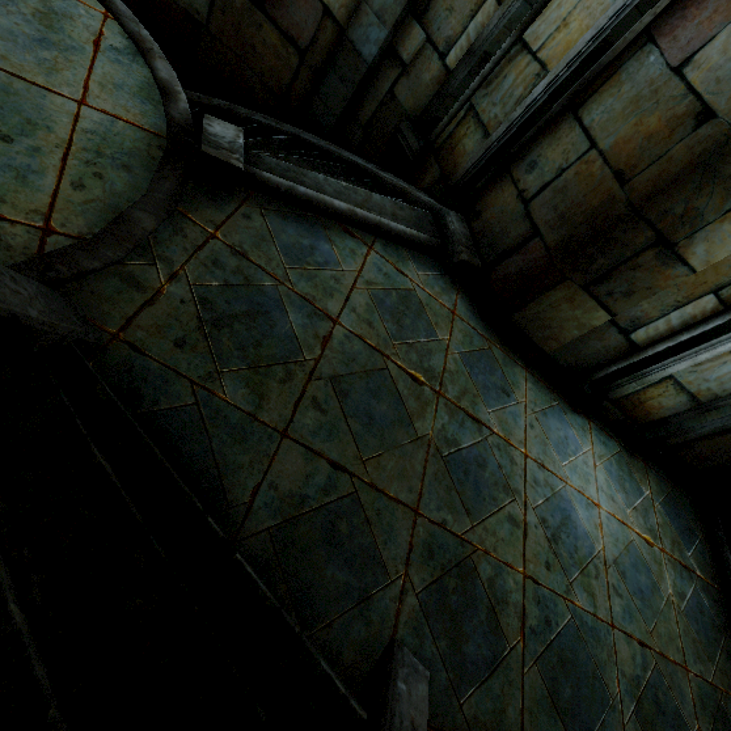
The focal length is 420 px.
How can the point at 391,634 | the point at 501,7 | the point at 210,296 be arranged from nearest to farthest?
the point at 391,634, the point at 210,296, the point at 501,7

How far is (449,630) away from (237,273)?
2.38m

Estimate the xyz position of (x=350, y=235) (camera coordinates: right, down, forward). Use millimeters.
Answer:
(-124, -1052, 3389)

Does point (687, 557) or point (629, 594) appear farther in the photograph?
point (687, 557)

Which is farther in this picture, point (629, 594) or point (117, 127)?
point (629, 594)

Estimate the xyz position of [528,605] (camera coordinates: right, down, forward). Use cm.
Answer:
(104, 154, 268)

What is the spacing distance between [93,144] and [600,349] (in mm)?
4043

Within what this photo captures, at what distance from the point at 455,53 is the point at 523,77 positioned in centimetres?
88

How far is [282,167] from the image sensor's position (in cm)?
320

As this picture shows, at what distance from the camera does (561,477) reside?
3.53 metres

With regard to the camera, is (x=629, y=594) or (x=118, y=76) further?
(x=629, y=594)

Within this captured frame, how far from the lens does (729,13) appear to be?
2577 millimetres

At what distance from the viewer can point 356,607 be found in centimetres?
205

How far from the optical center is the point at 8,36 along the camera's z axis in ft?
7.89

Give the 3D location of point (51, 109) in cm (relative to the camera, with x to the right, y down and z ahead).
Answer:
(-175, -143, 235)

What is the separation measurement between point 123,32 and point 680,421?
5847 millimetres

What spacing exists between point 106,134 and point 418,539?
300cm

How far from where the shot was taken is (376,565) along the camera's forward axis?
2214 mm

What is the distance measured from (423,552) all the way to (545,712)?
1.14m

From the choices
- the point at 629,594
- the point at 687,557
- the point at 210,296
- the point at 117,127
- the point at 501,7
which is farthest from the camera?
the point at 687,557

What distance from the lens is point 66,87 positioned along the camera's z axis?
8.10ft

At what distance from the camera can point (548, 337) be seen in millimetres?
3814

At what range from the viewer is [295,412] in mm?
2356
